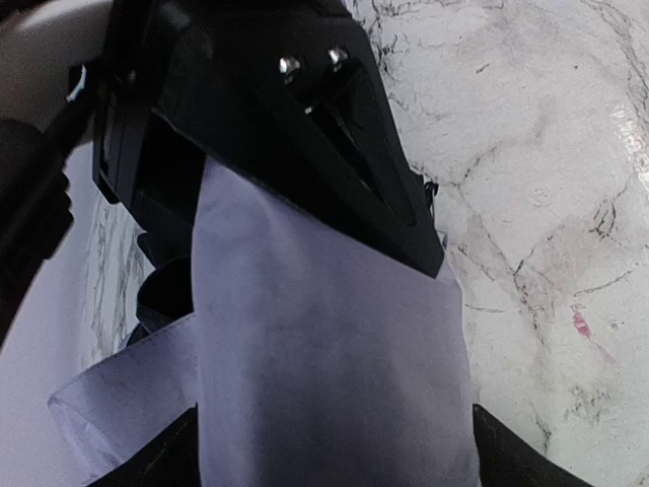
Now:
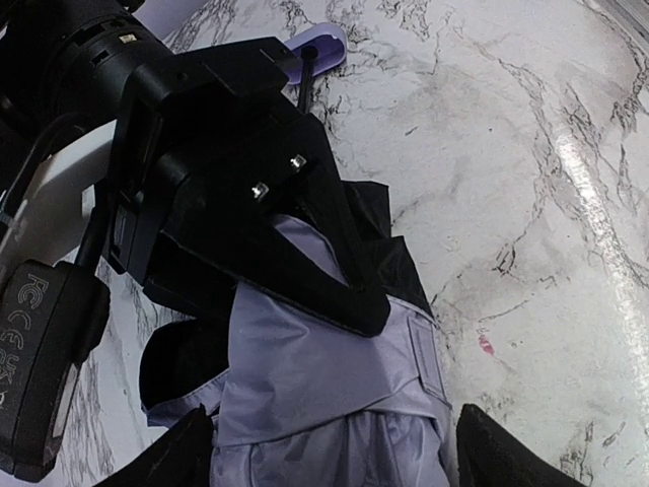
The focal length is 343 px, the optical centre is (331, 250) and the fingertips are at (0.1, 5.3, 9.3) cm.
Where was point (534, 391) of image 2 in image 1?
[634, 385]
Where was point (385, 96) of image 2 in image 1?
[449, 33]
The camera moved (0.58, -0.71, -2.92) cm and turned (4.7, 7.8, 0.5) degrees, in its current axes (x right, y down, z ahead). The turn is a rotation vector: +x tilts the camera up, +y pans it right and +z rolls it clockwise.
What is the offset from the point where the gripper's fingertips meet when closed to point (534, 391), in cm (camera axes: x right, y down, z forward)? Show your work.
Same point in image 1: (634, 385)
Lens distortion: too large to triangulate
Depth ≈ 11.2 cm
Right of the camera ≈ 8.1 cm
Down from the camera ≈ 5.6 cm
Offset = (right, down, depth) - fingertips = (8.1, 5.6, 11.2) - (0.1, 5.3, 9.3) = (8.0, 0.3, 1.9) cm
Between the fingers? no
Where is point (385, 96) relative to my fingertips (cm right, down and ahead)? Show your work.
Same point in image 1: (449, 33)
Lens distortion: too large to triangulate
Depth ≈ 18.5 cm
Right of the camera ≈ 3.2 cm
Down from the camera ≈ -9.0 cm
Offset = (right, down, depth) - fingertips = (3.2, -9.0, 18.5) - (0.1, 5.3, 9.3) = (3.1, -14.3, 9.2) cm
Between the fingers? no
